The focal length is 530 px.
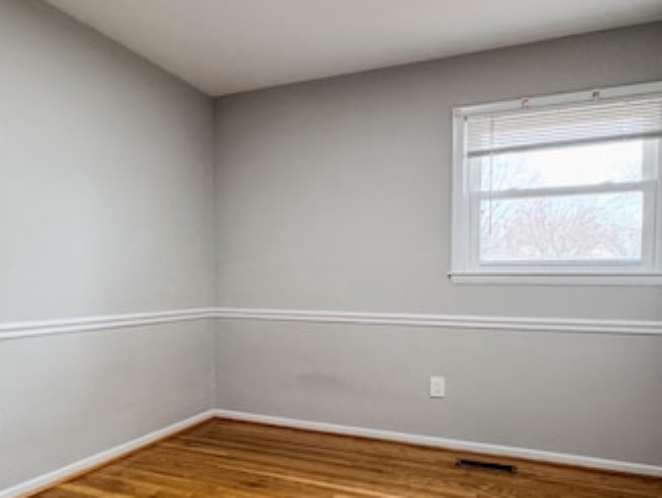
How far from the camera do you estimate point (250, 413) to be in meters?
3.68

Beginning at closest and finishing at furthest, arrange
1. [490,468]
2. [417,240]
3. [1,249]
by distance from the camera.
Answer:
[1,249]
[490,468]
[417,240]

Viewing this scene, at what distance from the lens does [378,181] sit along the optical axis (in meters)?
3.52

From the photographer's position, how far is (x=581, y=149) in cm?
320

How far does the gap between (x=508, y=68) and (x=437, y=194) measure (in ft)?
2.50

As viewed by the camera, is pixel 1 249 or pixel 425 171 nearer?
pixel 1 249

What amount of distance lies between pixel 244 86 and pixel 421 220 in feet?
4.97

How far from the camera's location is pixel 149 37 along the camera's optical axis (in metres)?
2.97

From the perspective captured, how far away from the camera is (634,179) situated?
10.2 feet

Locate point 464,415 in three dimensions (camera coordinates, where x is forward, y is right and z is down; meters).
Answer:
(3.23, 0.77, 1.01)

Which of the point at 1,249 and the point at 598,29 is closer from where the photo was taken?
the point at 1,249

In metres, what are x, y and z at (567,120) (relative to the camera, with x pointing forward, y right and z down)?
(3.23, 1.24, -0.65)

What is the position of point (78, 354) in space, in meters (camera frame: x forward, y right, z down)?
(2.58, -1.33, 0.55)

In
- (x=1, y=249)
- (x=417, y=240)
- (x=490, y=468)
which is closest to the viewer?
(x=1, y=249)

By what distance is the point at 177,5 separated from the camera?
2.67m

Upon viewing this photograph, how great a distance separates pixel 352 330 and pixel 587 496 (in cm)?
155

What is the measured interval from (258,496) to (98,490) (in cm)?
78

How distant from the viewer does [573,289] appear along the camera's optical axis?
10.2 ft

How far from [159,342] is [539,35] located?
9.03 ft

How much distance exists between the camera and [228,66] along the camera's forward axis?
3417 mm

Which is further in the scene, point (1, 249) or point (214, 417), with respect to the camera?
point (214, 417)

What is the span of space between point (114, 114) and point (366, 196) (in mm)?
1595

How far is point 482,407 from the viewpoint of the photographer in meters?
3.20
